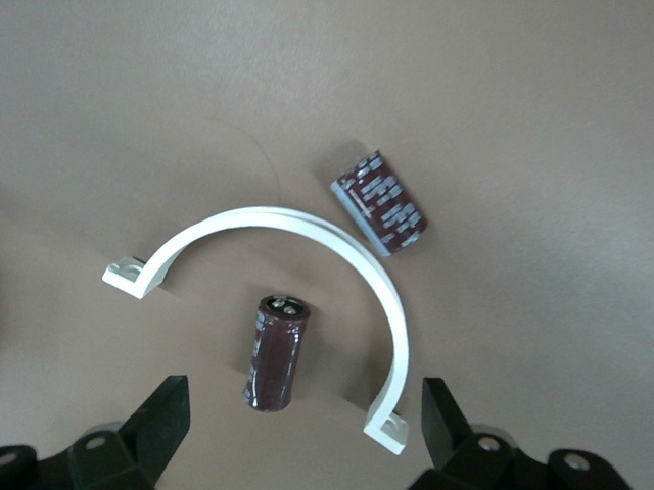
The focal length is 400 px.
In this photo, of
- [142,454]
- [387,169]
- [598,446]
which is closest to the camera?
[142,454]

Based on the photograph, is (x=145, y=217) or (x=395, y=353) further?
(x=145, y=217)

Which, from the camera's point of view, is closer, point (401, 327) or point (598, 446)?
point (401, 327)

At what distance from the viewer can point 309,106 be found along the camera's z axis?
20.8 centimetres

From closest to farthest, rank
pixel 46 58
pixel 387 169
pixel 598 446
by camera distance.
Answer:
pixel 387 169, pixel 46 58, pixel 598 446

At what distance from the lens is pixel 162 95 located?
215 millimetres

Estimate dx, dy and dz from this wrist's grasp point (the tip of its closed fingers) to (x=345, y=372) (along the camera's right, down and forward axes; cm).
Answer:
(2.0, 1.4, 8.2)

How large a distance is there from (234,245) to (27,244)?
135mm

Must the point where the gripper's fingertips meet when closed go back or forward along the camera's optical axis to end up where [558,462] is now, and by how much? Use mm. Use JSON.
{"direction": "back", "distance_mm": 69}

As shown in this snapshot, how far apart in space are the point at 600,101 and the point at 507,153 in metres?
0.049

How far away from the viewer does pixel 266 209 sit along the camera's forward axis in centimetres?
22.1

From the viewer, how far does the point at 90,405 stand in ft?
0.901

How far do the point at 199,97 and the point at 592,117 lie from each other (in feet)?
0.664

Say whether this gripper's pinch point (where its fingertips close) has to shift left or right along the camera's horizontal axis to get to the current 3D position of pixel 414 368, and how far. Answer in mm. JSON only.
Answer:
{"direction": "right", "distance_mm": 61}

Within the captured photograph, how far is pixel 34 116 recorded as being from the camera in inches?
8.88

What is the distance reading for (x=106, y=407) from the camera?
274 millimetres

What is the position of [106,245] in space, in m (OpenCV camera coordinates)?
(-0.137, -0.002, 0.242)

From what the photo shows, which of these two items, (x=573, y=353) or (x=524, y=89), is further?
(x=573, y=353)

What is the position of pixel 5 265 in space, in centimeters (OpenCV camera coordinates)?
(-20.9, 1.1, 25.3)

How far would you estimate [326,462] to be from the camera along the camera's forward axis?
0.870 ft

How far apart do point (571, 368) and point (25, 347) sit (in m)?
0.351

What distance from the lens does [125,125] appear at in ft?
0.726

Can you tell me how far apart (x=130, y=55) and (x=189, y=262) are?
0.118m

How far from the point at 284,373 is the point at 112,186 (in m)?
0.148

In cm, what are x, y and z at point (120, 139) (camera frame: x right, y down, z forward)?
(-12.0, -6.3, 22.4)

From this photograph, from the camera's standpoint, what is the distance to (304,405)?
256mm

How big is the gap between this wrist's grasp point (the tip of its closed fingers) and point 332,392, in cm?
9.2
